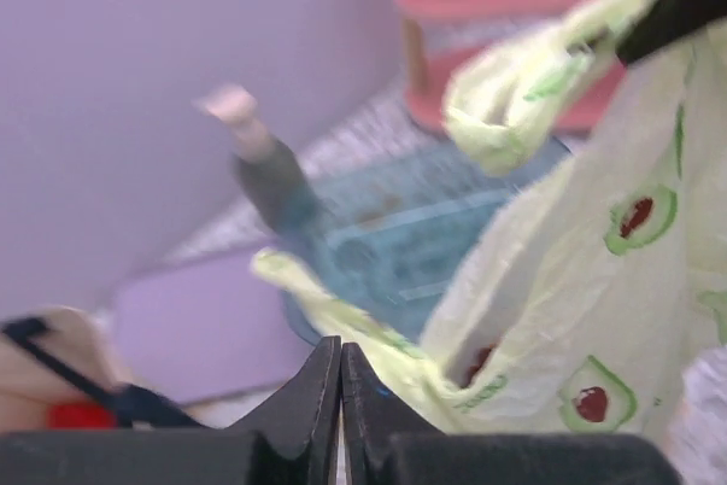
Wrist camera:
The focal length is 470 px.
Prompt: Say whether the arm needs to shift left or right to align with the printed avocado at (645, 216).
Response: Right.

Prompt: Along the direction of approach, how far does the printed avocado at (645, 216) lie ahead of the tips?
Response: 8.6cm.

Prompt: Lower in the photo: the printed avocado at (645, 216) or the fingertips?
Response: The fingertips.

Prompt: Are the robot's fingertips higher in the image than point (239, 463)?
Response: Yes.

